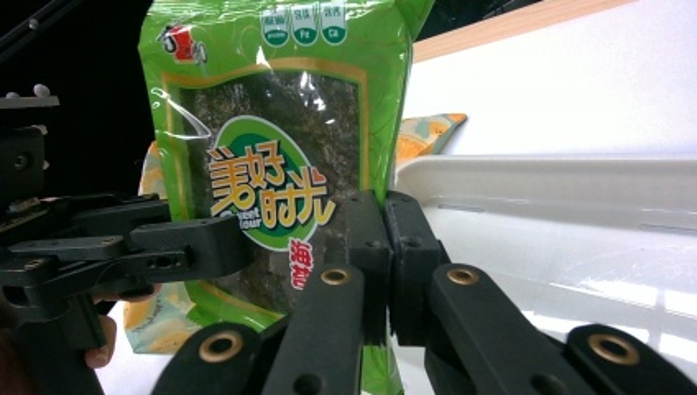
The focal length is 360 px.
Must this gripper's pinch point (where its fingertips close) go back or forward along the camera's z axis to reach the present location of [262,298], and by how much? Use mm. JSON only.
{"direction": "forward", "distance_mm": 41}

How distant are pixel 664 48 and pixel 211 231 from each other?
0.30 meters

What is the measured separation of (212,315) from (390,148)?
11.9 cm

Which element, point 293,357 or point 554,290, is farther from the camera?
point 554,290

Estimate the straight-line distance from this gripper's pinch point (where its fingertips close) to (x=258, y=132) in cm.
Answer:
5.4

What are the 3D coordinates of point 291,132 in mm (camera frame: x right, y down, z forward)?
(-19, -22, 123)

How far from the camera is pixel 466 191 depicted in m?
0.24

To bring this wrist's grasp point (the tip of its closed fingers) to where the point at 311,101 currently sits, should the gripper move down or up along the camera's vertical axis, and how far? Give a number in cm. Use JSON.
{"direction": "up", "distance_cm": 3.8}

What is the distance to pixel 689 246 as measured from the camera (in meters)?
0.16

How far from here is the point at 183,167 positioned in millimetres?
151

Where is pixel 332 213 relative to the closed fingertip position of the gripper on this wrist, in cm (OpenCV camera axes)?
(-1.4, -0.1, 1.1)

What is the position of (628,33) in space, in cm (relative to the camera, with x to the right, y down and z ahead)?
(20.7, -12.0, 26.1)

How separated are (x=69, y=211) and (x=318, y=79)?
0.15 metres

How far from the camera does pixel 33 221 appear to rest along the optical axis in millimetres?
154

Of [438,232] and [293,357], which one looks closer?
[293,357]

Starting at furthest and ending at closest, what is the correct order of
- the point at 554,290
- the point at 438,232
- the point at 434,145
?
1. the point at 434,145
2. the point at 438,232
3. the point at 554,290

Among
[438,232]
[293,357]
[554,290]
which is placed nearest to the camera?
[293,357]

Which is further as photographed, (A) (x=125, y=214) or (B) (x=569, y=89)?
(B) (x=569, y=89)

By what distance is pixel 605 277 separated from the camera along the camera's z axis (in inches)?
6.70

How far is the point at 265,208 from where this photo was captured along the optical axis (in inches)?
5.40

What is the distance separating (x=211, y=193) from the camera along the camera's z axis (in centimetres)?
14.8

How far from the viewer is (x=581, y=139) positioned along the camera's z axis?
227 mm

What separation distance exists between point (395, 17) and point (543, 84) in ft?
0.77

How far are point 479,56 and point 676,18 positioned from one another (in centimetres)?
14.9

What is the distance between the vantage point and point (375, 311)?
78 mm

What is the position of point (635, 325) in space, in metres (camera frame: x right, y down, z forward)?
(0.124, 0.055, 0.152)

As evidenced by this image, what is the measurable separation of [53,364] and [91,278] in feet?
0.21
